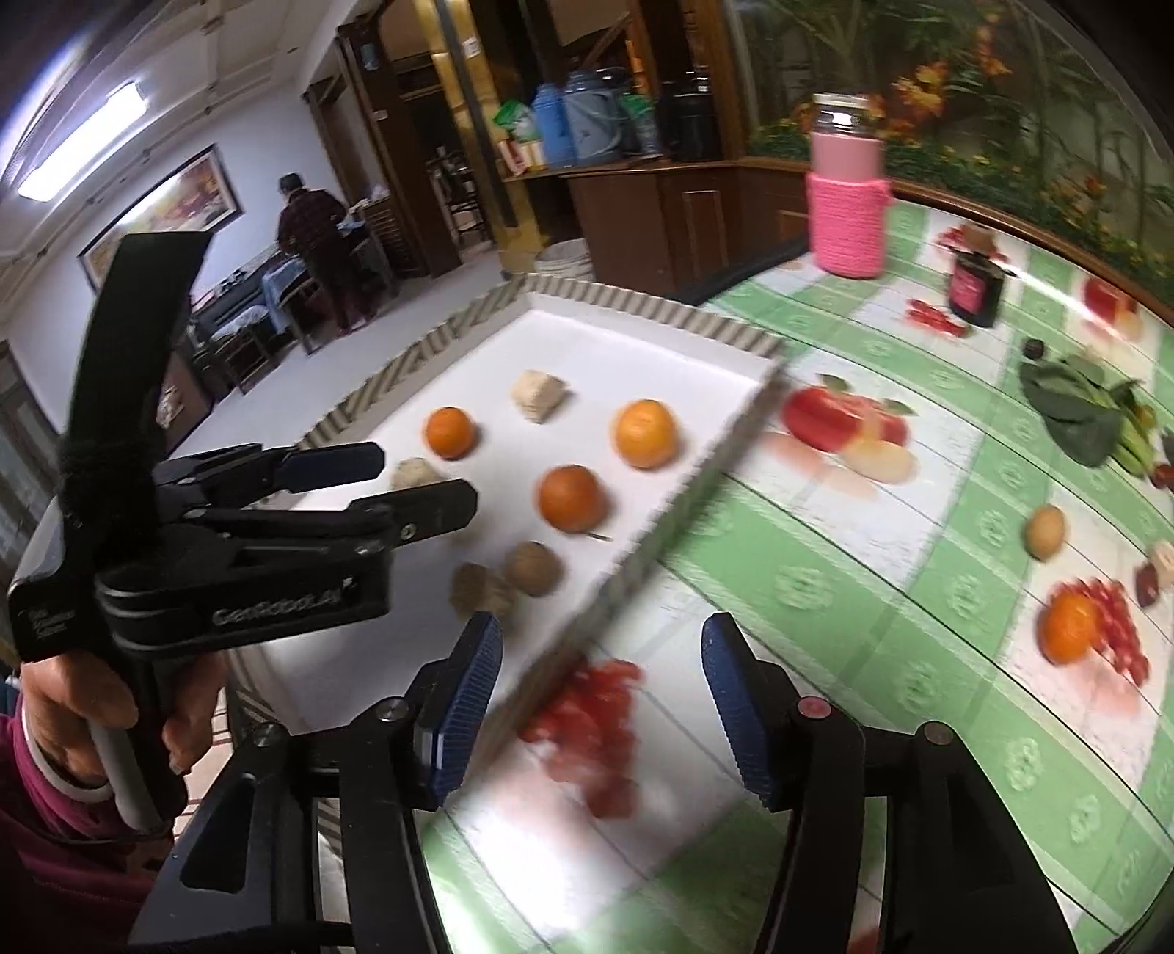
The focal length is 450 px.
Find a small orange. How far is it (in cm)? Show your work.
Location: (646, 439)
Opposite edges: (630, 404), (660, 465)
Size in the image = sqrt((660 - 630)^2 + (465 - 404)^2) = 68 px
Actual size: about 3.3 cm
Depth = focal length * actual size / size in the image = 450 * 3.3 / 68 = 21.8 cm
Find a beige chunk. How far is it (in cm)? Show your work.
Location: (536, 392)
Opposite edges: (520, 411), (552, 376)
Size in the image = sqrt((552 - 520)^2 + (411 - 376)^2) = 47 px
Actual size: about 2.7 cm
Depth = focal length * actual size / size in the image = 450 * 2.7 / 47 = 25.9 cm
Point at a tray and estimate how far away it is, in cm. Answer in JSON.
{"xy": [617, 346], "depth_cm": 30.0}
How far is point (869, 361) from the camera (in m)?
0.26
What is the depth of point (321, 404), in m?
2.14
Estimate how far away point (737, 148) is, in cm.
97.7
